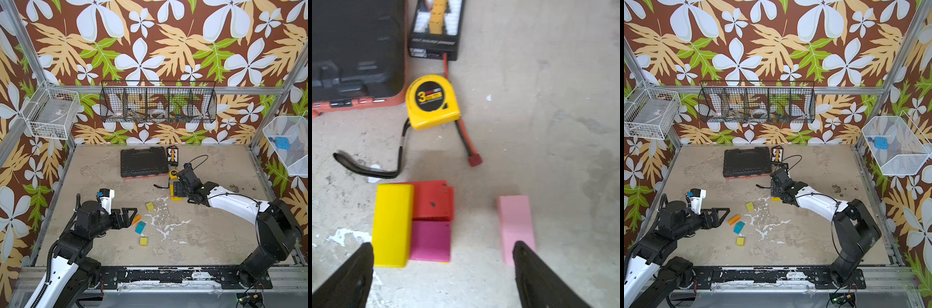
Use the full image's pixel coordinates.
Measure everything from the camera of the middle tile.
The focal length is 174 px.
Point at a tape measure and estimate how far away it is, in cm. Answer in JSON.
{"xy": [433, 102], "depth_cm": 19.6}
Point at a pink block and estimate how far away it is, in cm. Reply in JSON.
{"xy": [515, 221], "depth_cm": 17.3}
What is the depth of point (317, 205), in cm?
20.3
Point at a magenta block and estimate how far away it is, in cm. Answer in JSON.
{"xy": [429, 241], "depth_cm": 14.5}
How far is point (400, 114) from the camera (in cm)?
22.4
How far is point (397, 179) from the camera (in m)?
0.20
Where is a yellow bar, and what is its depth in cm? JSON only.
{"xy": [392, 224], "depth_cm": 13.6}
